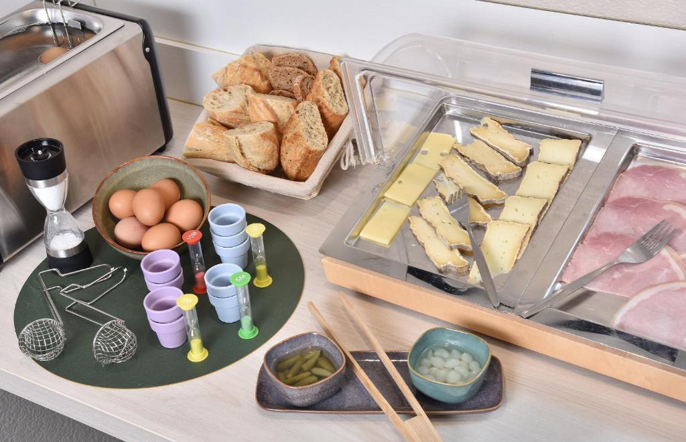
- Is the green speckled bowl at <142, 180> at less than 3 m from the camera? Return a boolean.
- True
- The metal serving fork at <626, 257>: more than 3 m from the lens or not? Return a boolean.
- False
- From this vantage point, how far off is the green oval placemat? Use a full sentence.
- The camera sees the green oval placemat at a depth of 1.31 m.
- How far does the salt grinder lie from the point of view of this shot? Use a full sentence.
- The distance from the camera to the salt grinder is 1.32 m.
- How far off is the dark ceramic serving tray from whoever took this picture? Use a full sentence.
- The dark ceramic serving tray lies at roughly 1.20 m from the camera.
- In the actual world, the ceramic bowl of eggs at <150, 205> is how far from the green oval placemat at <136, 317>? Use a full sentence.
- Taking depth into account, the ceramic bowl of eggs at <150, 205> and the green oval placemat at <136, 317> are 0.15 m apart.
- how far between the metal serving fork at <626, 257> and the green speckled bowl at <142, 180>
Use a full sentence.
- The real-world distance between the metal serving fork at <626, 257> and the green speckled bowl at <142, 180> is approximately 0.65 m.
